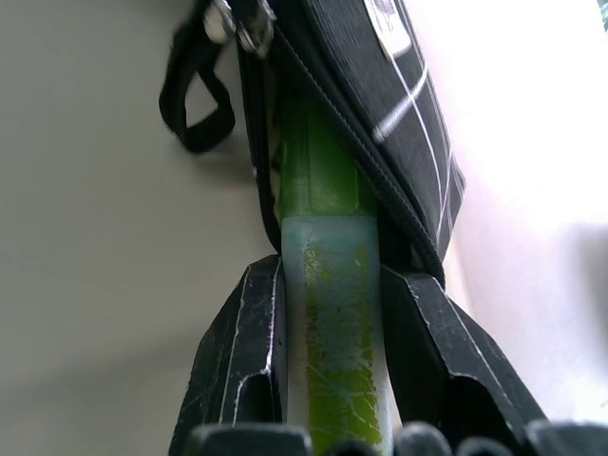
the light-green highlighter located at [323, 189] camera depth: 8.8 centimeters
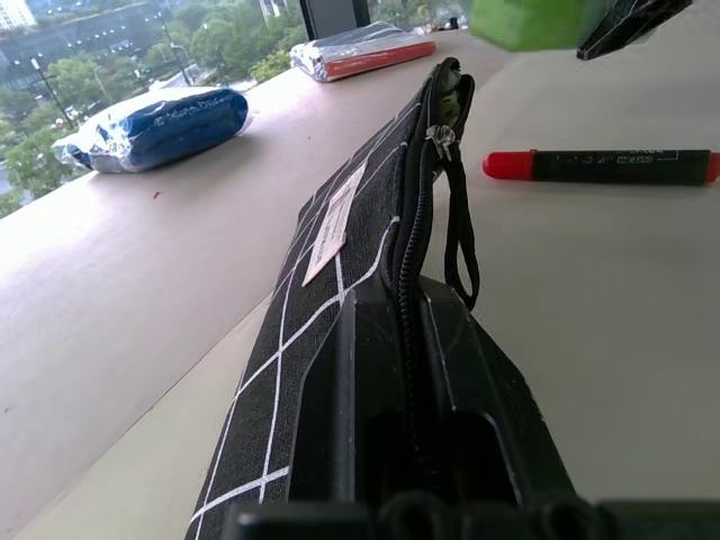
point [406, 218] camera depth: 10.5 centimeters
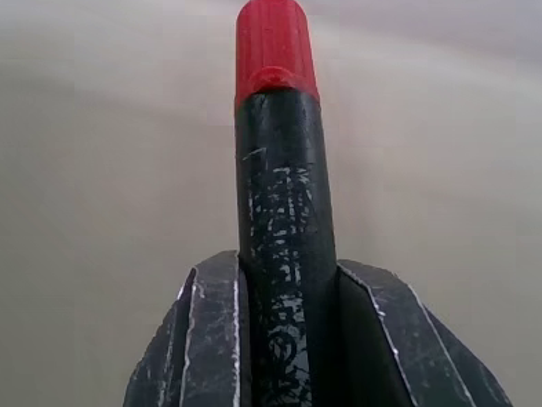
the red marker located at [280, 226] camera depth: 8.8 centimeters
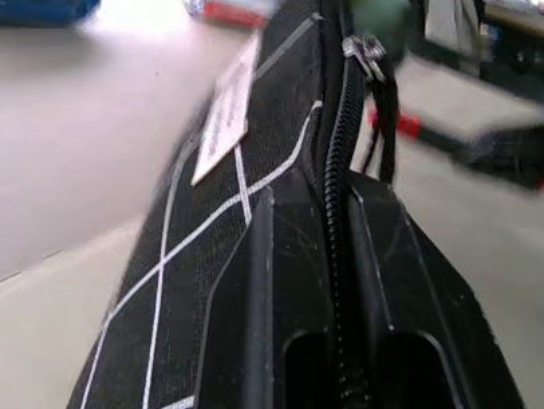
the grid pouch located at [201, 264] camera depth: 12.3 centimeters
